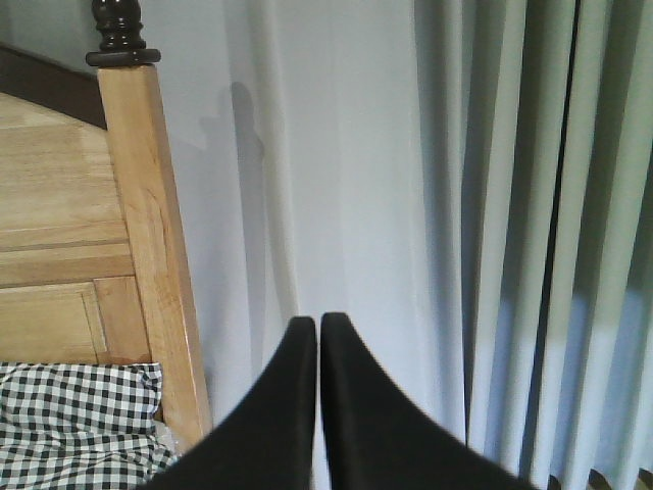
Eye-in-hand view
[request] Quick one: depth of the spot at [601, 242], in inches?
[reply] Roughly 38.2 inches.
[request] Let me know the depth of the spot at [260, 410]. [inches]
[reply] Approximately 3.1 inches.
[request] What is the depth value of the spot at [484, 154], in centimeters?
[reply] It's roughly 90.0 centimeters from the lens.
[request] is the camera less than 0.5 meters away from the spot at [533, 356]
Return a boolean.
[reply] False
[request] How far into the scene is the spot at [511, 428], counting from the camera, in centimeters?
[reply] Somewhere near 108.1 centimeters.
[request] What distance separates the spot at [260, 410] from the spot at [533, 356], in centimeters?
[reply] Around 106.8 centimeters, point to point.
